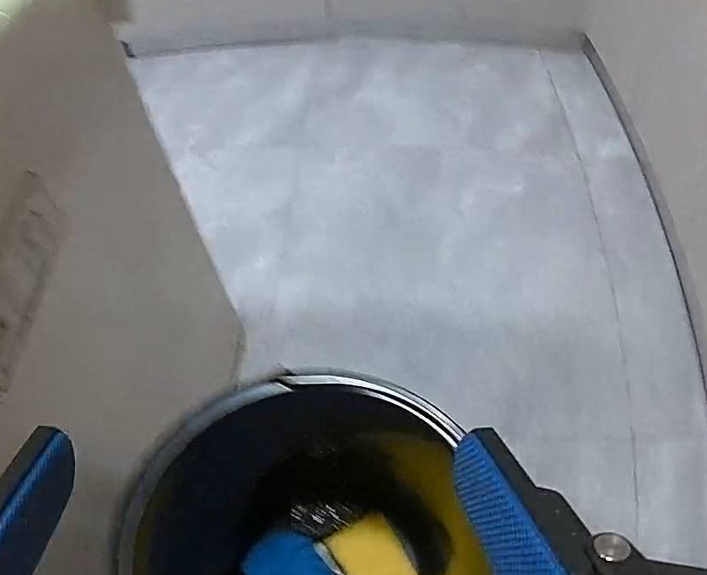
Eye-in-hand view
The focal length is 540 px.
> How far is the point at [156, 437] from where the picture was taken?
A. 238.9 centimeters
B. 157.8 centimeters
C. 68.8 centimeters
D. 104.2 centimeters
C
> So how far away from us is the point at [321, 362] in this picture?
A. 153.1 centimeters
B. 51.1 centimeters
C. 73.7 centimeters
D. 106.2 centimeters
D
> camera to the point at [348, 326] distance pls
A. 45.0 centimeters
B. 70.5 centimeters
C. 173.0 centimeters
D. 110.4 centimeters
D
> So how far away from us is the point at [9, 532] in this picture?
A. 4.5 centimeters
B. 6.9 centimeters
B
